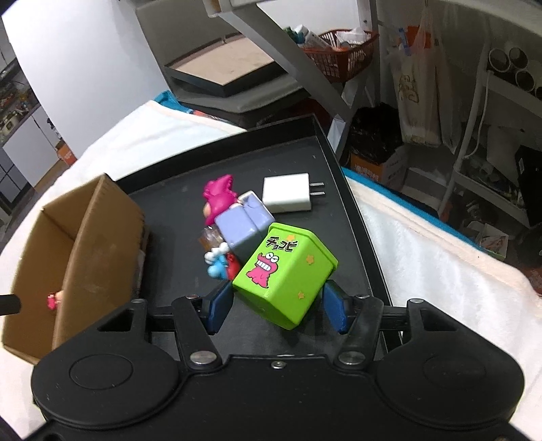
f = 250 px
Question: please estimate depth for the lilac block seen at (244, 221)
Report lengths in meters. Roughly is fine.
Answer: I'd say 0.19 meters.

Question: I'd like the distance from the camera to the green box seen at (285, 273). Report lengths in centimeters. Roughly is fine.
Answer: It's 11 centimeters away.

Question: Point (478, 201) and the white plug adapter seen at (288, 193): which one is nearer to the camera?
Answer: Pretty sure it's the white plug adapter seen at (288, 193).

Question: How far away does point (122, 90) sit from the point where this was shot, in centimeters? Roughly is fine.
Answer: Roughly 113 centimeters.

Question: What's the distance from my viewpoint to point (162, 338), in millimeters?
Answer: It's 192 millimeters away.

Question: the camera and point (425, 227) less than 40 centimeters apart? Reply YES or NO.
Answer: YES

